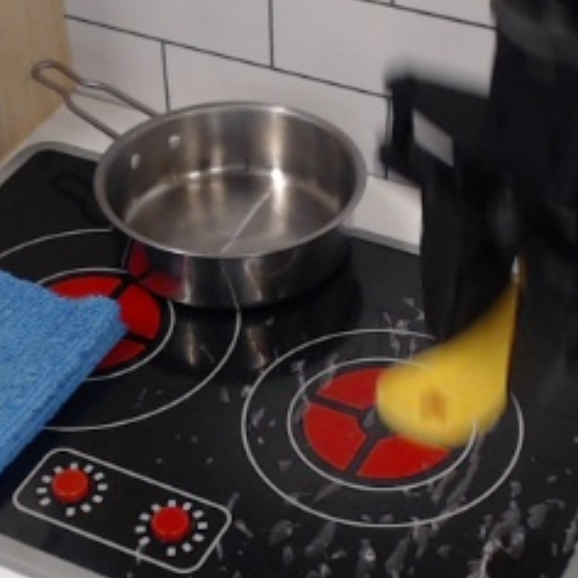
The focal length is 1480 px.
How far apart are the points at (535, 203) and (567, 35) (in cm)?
4.7
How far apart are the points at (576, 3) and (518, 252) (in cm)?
7.8
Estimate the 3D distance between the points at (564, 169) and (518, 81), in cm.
2.3
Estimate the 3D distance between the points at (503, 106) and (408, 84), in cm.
4.3
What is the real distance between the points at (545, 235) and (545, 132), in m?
0.036
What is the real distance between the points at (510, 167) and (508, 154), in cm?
0.3
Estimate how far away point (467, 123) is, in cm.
37.9
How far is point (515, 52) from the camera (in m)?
0.343
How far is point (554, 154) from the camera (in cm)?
35.0
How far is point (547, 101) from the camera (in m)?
0.343
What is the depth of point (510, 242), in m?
0.386
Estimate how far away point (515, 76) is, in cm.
34.6
